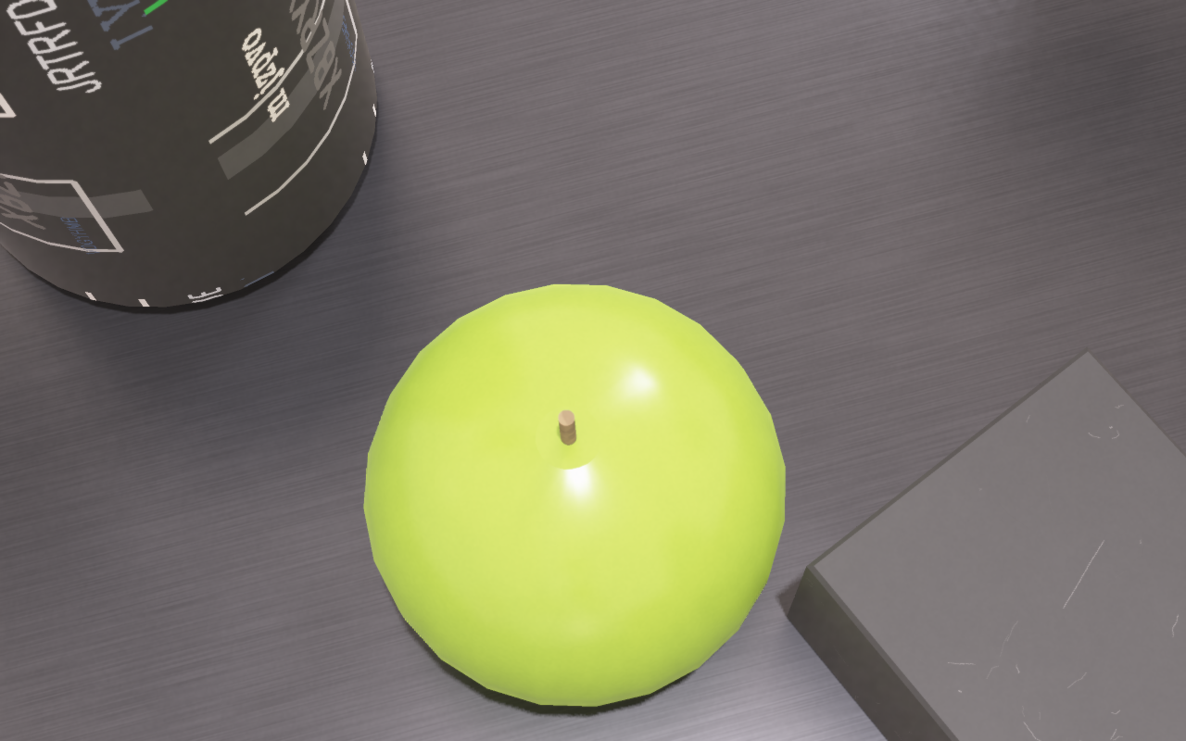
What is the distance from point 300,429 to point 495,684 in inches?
3.04

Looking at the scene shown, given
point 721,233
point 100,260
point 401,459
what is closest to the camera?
point 401,459

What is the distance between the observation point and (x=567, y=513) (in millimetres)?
279

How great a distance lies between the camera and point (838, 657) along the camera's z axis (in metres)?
0.321

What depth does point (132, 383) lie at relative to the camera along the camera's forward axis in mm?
356

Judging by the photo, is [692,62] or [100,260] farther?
[692,62]

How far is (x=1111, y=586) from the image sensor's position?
295mm

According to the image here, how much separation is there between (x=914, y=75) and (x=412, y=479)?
0.487 feet

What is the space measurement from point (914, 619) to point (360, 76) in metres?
0.145

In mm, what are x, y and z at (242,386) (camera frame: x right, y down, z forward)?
(-68, 3, 355)

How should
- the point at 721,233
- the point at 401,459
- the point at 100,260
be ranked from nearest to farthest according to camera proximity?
the point at 401,459 < the point at 100,260 < the point at 721,233

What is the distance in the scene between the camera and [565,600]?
0.280 meters

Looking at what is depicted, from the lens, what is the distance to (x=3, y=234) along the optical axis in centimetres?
33.9

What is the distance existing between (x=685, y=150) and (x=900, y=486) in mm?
81

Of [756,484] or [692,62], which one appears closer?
[756,484]

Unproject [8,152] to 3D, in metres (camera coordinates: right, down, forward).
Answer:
(-0.093, -0.035, 0.291)

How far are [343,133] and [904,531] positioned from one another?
5.05 inches

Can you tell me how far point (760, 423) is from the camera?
0.981 ft

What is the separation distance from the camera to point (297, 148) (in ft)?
1.070

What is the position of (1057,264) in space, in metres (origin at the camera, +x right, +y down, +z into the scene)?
(0.091, -0.021, 0.359)

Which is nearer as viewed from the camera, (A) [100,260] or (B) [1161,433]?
(B) [1161,433]

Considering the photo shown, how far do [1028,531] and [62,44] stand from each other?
16.8 cm

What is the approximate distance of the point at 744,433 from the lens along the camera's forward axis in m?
0.293
